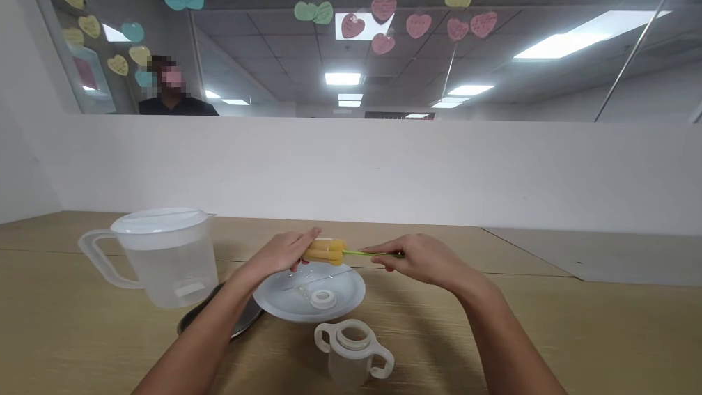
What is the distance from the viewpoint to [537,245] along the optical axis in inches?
32.86

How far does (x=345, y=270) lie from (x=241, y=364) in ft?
0.814

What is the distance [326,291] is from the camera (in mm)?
395

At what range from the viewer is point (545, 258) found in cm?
75.3

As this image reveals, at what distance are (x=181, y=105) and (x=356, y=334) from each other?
70.65 inches

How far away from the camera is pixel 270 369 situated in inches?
9.90

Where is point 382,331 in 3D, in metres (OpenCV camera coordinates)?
(0.051, 0.291, 0.342)

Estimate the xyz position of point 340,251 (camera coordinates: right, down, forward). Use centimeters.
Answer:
(-1.6, 10.0, 29.6)

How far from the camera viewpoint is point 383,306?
40.5 centimetres

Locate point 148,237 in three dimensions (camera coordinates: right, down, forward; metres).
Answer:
(-0.320, 0.082, 0.304)

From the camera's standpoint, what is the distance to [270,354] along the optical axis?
10.71 inches

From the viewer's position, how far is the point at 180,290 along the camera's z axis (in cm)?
37.3

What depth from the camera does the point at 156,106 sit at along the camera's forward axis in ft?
4.319

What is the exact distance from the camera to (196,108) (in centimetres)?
139.5
